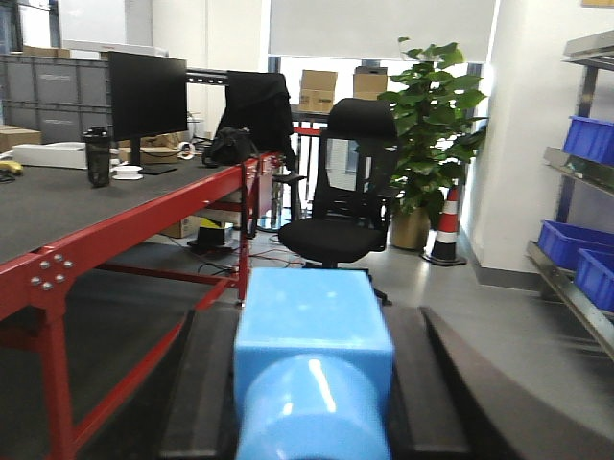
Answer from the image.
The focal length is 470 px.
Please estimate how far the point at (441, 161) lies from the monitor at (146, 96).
2090 mm
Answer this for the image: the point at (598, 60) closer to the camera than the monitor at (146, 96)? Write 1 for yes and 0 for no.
0
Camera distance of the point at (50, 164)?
1939 mm
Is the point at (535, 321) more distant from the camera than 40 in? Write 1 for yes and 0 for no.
1
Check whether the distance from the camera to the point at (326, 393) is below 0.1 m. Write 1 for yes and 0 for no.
1
